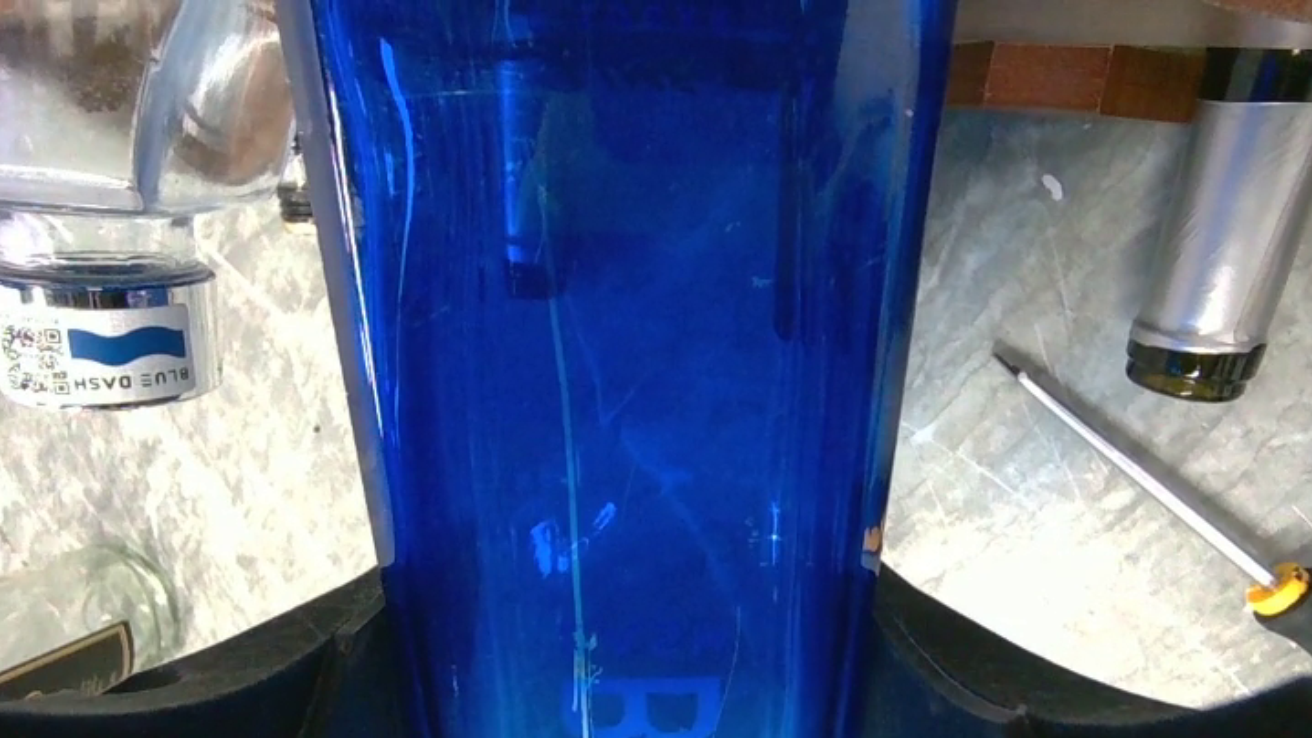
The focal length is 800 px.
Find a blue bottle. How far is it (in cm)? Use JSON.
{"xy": [625, 172], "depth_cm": 7.7}
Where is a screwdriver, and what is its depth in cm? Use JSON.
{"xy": [1298, 607], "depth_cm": 21.2}
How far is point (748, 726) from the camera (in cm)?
10.3
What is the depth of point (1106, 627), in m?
0.252
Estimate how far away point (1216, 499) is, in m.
0.230
